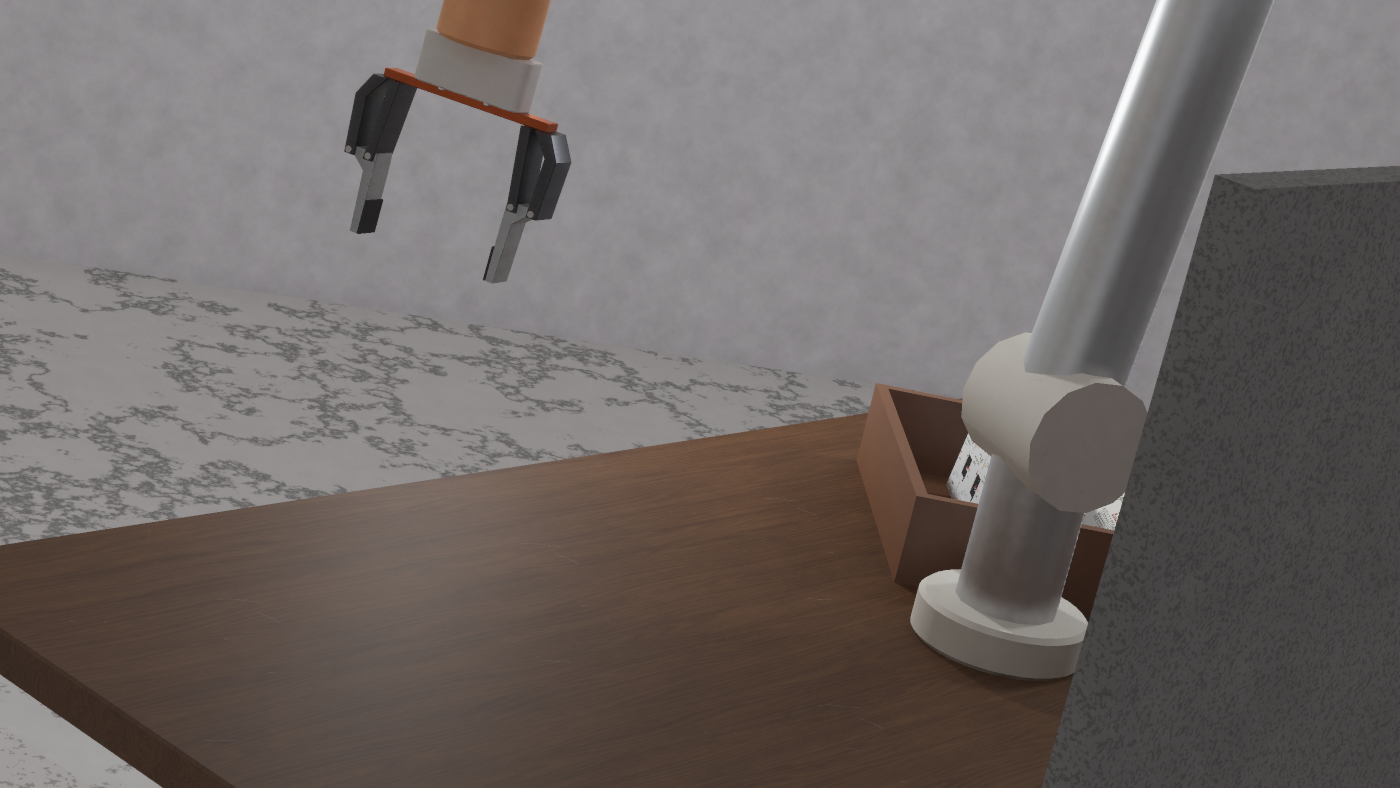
Which one is less deep in the scene, the spot at pixel (451, 88) or the spot at pixel (889, 401)?
=> spot at pixel (451, 88)
i need the depth for the spot at pixel (27, 45)
Use metres. Digits only.
=> 5.21
what's the real distance the spot at pixel (451, 88) to the spot at pixel (1040, 50)
Use metres. Digits only.
=> 4.01
How far is the spot at pixel (29, 41) from where the picture was taken, in metres? Digits only.
=> 5.21
Could you estimate how far the spot at pixel (189, 161) is from the camera, in metres? Digits only.
=> 5.36
I'd like the distance from the camera to the spot at pixel (1040, 50). Use metres. Digits only.
=> 5.65
